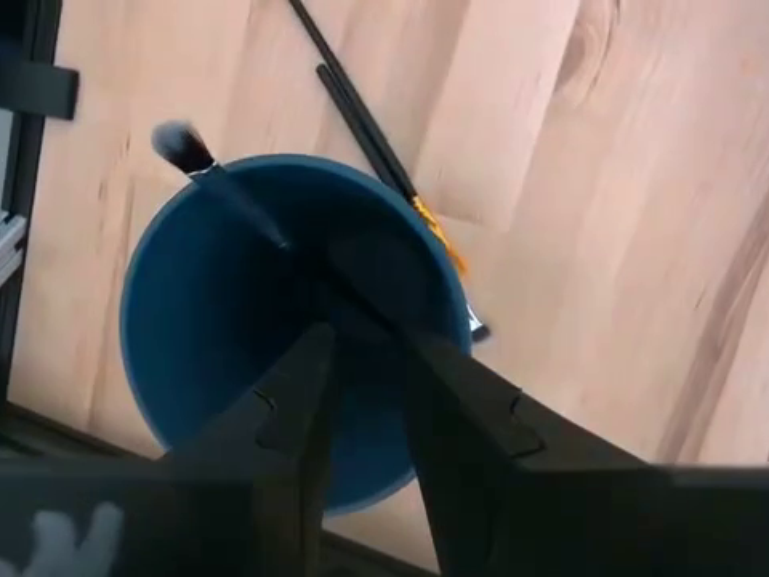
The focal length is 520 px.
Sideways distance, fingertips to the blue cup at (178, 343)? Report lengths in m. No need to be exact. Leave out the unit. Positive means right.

-0.05

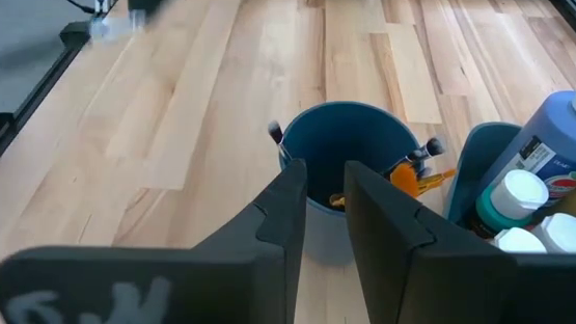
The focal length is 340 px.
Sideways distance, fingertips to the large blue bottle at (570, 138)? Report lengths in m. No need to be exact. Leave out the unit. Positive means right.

0.15

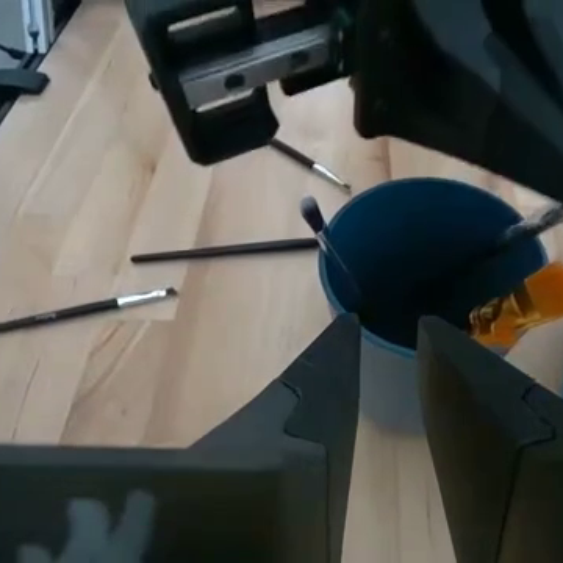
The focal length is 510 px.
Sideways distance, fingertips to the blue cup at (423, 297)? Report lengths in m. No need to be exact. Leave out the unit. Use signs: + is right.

0.03

